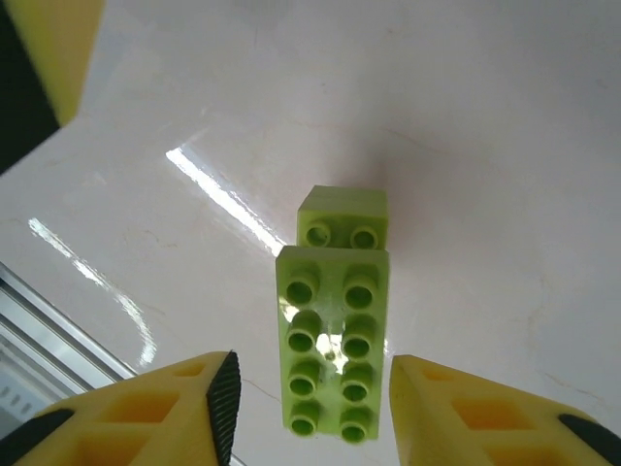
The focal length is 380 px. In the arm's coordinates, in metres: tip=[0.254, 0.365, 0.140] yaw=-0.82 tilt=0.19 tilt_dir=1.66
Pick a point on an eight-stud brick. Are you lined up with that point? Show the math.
Eight-stud brick: pixel (330, 340)
Spot straight below the gripper: (323, 328)
Error right in the picture ≈ 0.002 m
Error up in the picture ≈ -0.005 m
Picture right, in the arm's axes = (cos(yaw), sin(yaw)) = (cos(-0.82), sin(-0.82)) = (0.682, -0.731)
Picture up, in the arm's axes = (-sin(yaw), cos(yaw)) = (0.731, 0.682)
Move = error right · picture right + error up · picture up = 0.002 · (0.682, -0.731) + (-0.005) · (0.731, 0.682) = (-0.002, -0.005) m
Target = tip + move = (0.254, 0.365) + (-0.002, -0.005) = (0.252, 0.360) m
Length of the move = √((-0.002)² + (-0.005)²) = 0.005 m
Lined up (within 0.02 m)? 0.005 < 0.02, so yes
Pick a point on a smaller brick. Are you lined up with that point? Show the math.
Smaller brick: pixel (342, 216)
Spot straight below the gripper: (323, 328)
Error right in the picture ≈ 0.002 m
Error up in the picture ≈ 0.024 m
Picture right, in the arm's axes = (cos(yaw), sin(yaw)) = (cos(-0.82), sin(-0.82)) = (0.682, -0.731)
Picture up, in the arm's axes = (-sin(yaw), cos(yaw)) = (0.731, 0.682)
Move = error right · picture right + error up · picture up = 0.002 · (0.682, -0.731) + 0.024 · (0.731, 0.682) = (0.019, 0.015) m
Target = tip + move = (0.254, 0.365) + (0.019, 0.015) = (0.273, 0.380) m
Length of the move = √(0.019² + 0.015²) = 0.024 m
Lined up (within 0.02 m)? 0.024 ≥ 0.02, so no
